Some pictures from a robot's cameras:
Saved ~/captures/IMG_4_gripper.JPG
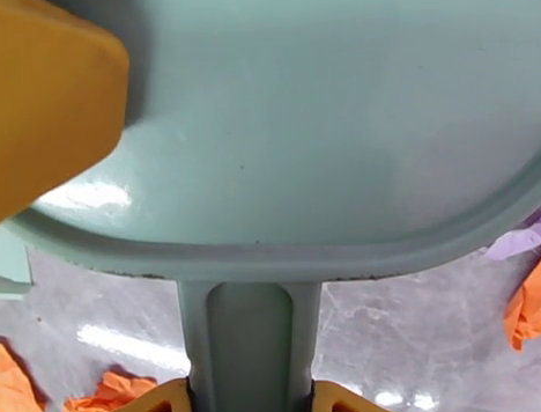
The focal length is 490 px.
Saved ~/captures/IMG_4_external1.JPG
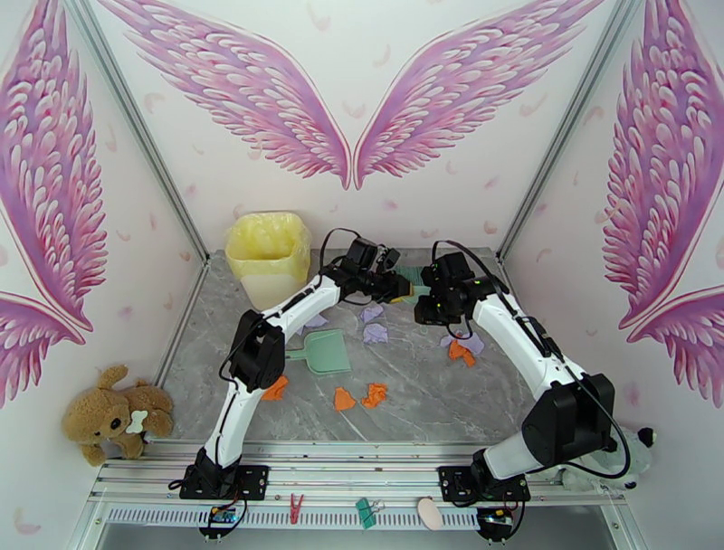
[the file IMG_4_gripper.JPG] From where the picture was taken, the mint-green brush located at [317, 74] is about 60 millimetres away.
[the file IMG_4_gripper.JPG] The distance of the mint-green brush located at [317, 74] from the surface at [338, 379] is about 240 millimetres.
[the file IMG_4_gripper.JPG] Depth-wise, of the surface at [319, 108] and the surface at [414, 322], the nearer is the surface at [319, 108].
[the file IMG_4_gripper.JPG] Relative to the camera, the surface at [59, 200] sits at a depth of 68 millimetres.
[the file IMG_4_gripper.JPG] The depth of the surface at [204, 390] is 81 millimetres.
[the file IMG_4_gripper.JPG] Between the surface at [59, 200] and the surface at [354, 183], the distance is 43 millimetres.
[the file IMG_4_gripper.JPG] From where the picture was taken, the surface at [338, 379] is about 267 millimetres away.
